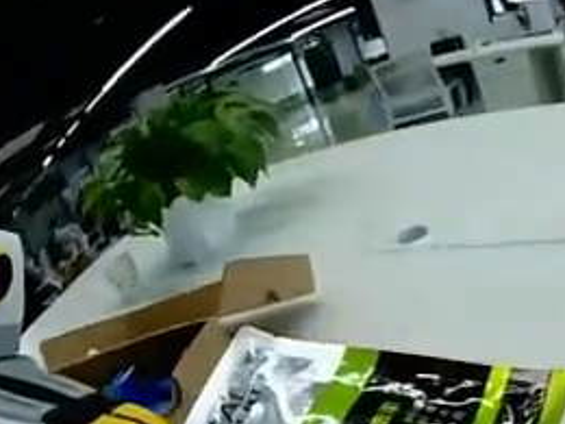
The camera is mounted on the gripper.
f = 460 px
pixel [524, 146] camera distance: 64.6 cm.
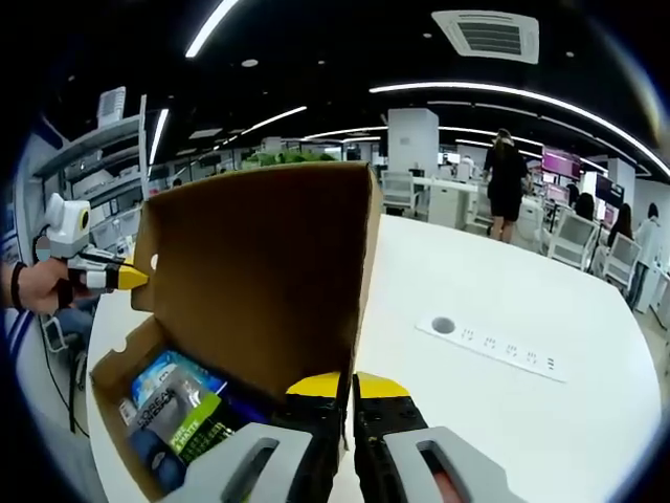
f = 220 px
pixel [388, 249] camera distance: 63.3 cm.
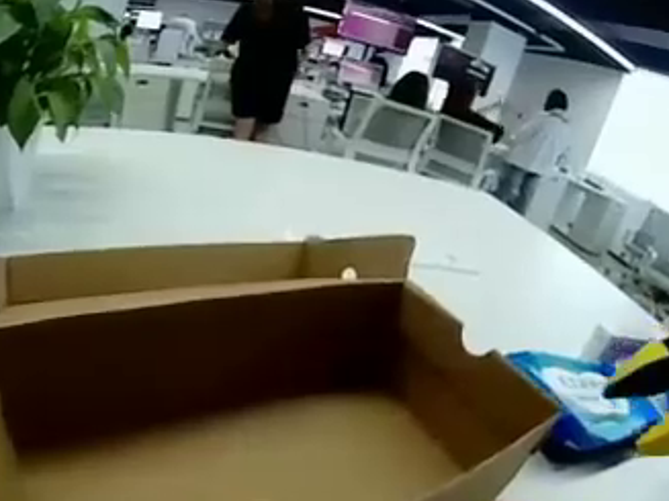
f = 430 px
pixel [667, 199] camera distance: 395.3 cm.
